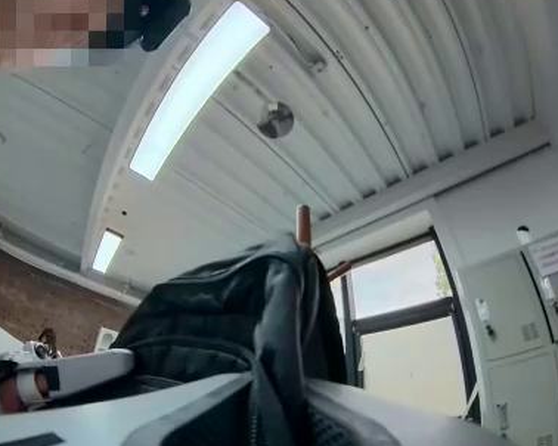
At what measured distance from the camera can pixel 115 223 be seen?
240.2 cm

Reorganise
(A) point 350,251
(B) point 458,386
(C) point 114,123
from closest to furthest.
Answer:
(B) point 458,386 < (C) point 114,123 < (A) point 350,251

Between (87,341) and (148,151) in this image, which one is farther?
(87,341)

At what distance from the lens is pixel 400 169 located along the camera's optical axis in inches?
72.07

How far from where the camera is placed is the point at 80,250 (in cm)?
283.5

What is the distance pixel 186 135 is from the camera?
5.407 ft

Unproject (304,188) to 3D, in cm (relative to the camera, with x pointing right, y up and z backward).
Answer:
(23.4, 31.8, -203.7)

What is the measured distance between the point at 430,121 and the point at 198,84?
1585 millimetres

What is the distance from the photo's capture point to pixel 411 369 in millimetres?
1320

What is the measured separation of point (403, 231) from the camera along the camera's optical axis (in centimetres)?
190.1

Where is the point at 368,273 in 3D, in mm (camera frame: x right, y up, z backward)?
(894, -486, -2089)

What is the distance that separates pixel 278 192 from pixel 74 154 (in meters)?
2.03

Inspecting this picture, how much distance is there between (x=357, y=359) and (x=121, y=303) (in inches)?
162.00

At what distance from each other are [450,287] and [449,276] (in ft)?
0.28

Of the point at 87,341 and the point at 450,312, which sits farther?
the point at 87,341

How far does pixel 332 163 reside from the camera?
6.029 ft

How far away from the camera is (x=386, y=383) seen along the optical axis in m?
1.37

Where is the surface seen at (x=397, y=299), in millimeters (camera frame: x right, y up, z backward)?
(1054, -636, -1747)

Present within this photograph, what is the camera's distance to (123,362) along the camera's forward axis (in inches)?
5.60

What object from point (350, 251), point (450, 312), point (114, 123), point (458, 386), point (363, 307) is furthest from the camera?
point (350, 251)

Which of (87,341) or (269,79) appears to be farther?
(87,341)

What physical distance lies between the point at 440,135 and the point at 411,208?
25.64 inches

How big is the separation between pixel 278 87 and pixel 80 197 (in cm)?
242.6
